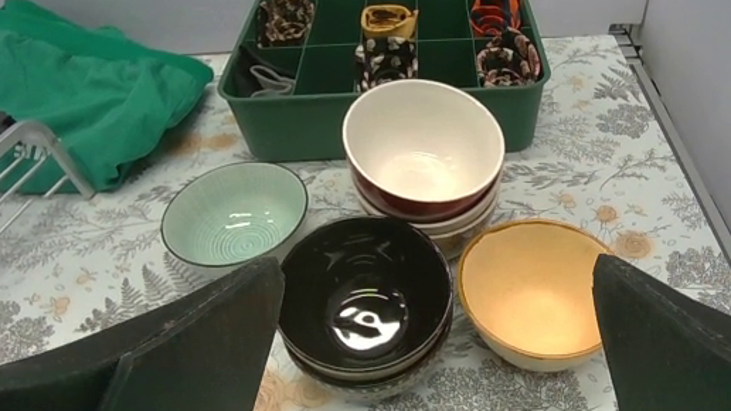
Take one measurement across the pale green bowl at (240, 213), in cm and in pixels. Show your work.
True size ≈ 11.2 cm
Opposite edges: (162, 228), (308, 201)
Size in the image = sqrt((308 - 162)^2 + (228 - 201)^2) = 148 px
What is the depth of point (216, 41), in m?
0.733
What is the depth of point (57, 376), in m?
0.069
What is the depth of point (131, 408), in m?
0.078
